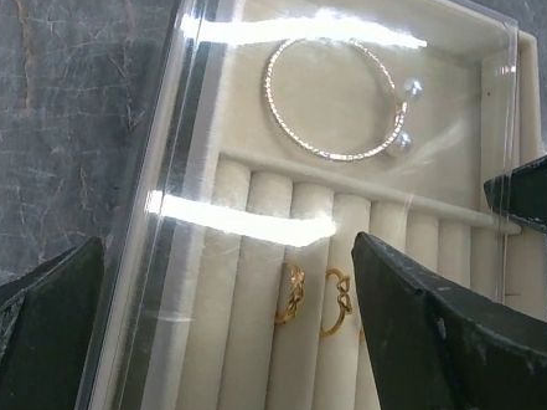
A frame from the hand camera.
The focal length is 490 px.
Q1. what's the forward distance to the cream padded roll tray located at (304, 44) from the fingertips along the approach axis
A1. ~0.083 meters.

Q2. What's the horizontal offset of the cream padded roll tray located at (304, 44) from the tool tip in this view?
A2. Right by 0.030 meters.

